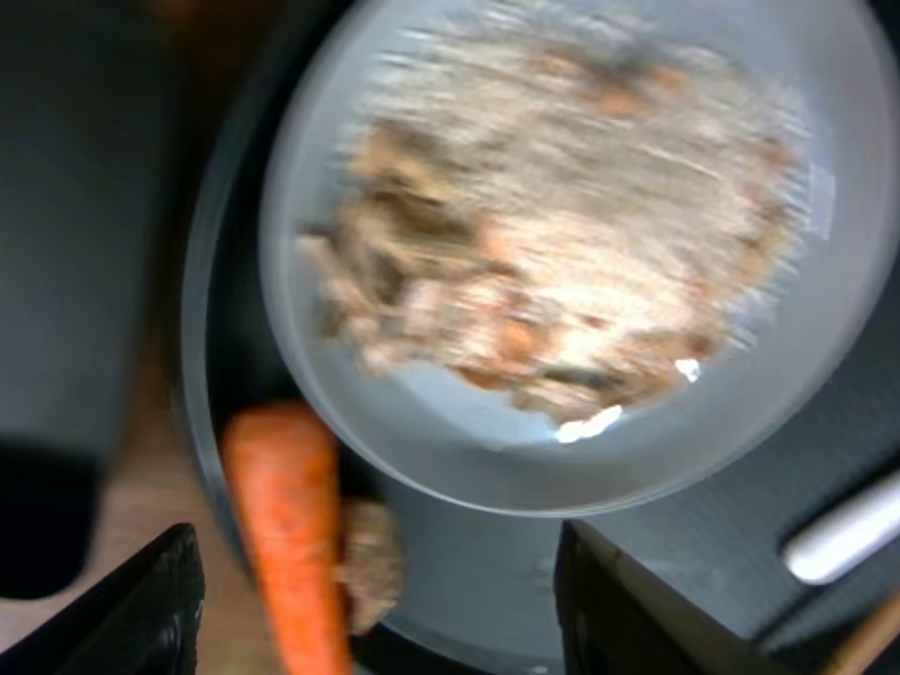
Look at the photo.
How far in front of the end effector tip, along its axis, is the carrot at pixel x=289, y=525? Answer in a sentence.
The remaining forward travel before the fingers are even with the carrot at pixel x=289, y=525 is 7.6 cm.
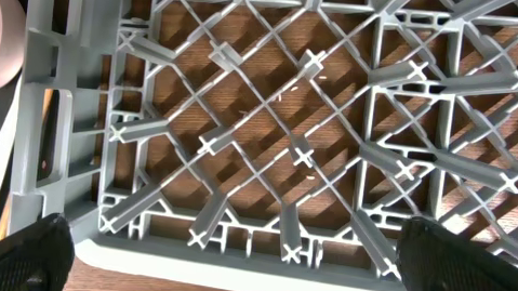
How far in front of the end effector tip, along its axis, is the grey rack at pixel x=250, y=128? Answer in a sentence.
The remaining forward travel before the fingers are even with the grey rack at pixel x=250, y=128 is 17.9 cm.
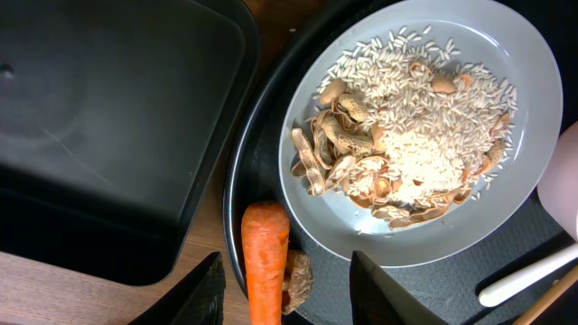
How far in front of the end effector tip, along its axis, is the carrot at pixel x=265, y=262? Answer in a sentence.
The remaining forward travel before the fingers are even with the carrot at pixel x=265, y=262 is 7.6 cm.
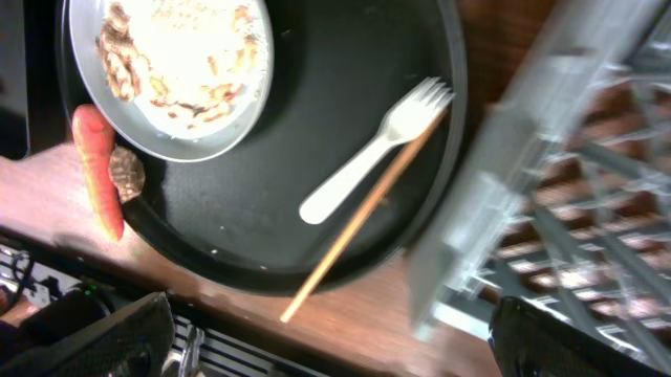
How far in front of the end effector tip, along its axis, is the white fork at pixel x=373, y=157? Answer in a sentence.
The remaining forward travel before the fingers are even with the white fork at pixel x=373, y=157 is 18.6 cm.
